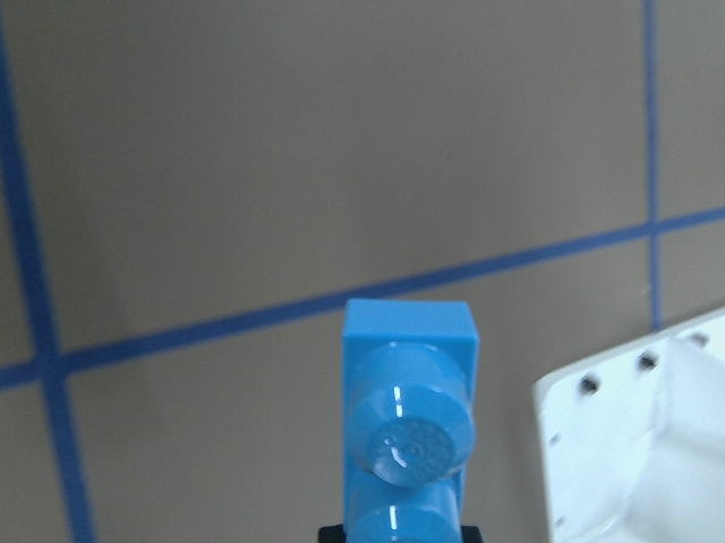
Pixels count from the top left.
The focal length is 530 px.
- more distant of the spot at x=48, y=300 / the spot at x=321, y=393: spot at x=321, y=393
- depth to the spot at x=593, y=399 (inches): 15.2
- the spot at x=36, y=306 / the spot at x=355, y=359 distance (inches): 7.0
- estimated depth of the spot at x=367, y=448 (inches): 4.5
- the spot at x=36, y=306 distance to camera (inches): 9.2
